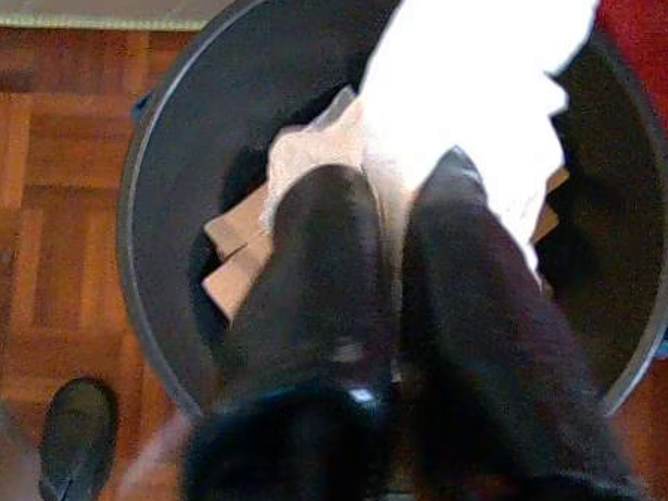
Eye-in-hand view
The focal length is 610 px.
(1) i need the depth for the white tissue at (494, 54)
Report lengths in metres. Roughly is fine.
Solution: 0.10
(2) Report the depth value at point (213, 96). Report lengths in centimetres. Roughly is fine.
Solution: 36
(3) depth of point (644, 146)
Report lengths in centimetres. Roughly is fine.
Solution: 28
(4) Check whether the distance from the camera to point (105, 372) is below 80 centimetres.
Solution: Yes
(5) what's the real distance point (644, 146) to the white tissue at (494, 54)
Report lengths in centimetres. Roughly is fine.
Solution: 21
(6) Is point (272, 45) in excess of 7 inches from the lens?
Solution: Yes
